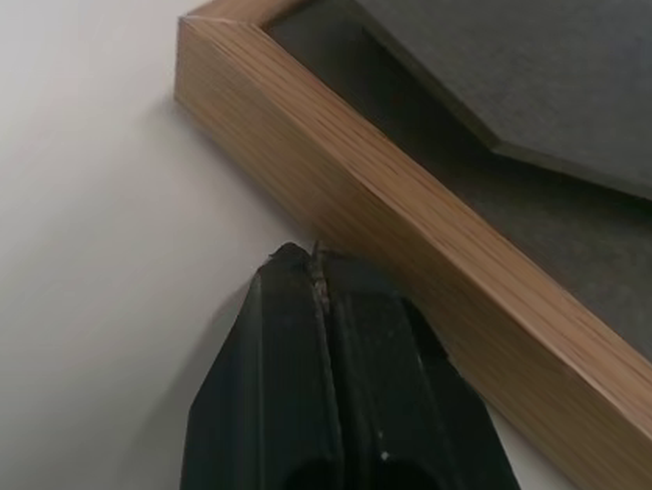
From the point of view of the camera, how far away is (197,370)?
0.302 ft

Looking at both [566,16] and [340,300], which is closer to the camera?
[340,300]

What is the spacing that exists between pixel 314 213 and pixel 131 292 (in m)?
0.032

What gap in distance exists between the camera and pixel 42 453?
0.082 m

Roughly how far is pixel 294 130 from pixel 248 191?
0.060 ft

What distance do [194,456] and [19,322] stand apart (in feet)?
0.144

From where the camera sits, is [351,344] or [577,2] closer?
[351,344]

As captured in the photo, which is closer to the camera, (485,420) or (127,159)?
(485,420)

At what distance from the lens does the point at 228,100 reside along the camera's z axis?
0.330 feet

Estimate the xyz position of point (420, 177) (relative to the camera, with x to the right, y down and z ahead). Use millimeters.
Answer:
(14, -10, 93)

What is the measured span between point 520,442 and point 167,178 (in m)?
0.071

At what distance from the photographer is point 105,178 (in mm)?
103

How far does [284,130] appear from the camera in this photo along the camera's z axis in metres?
0.095

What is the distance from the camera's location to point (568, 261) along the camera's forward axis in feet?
0.317

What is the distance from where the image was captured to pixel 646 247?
103 millimetres

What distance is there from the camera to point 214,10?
0.101m

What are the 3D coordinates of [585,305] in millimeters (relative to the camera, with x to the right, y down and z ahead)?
(37, 9, 94)

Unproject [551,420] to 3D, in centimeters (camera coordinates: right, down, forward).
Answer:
(3.2, 2.5, 9.4)

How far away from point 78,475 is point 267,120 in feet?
0.191

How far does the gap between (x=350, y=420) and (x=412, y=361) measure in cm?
1.1

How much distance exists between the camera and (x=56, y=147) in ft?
0.338
